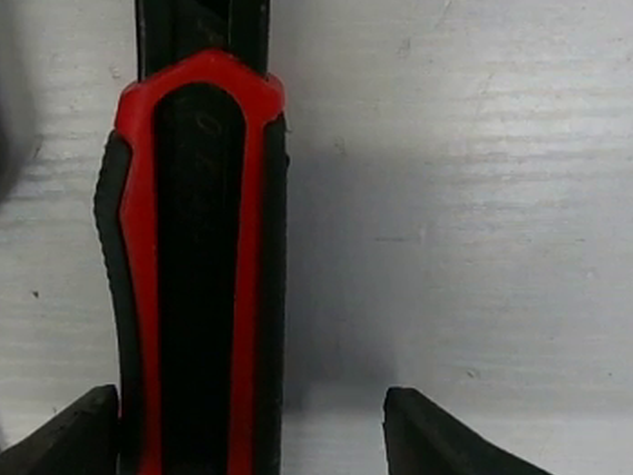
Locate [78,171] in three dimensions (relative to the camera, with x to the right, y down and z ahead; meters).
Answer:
(-0.044, -0.012, 0.129)

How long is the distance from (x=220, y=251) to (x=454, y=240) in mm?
46

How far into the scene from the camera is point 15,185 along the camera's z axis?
13.0cm

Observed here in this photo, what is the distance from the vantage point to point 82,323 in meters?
0.142

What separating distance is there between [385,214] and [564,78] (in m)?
0.038

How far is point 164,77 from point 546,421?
109 mm

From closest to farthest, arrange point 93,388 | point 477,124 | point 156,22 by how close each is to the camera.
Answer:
point 156,22 → point 477,124 → point 93,388

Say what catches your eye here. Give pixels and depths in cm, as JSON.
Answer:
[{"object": "knife", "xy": [194, 348], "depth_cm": 12.4}]

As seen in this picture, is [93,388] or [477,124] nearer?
[477,124]

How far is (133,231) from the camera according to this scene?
0.116 m

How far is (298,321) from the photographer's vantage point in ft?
0.472

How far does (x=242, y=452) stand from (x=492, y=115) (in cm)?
7.6

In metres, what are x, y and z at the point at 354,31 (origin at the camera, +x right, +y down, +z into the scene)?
(0.006, -0.034, 0.122)

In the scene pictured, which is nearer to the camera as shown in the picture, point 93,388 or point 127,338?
point 127,338

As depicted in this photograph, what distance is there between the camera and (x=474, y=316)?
0.145m

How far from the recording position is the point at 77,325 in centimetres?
14.3

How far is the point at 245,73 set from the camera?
0.109 m

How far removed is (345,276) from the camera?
140 millimetres
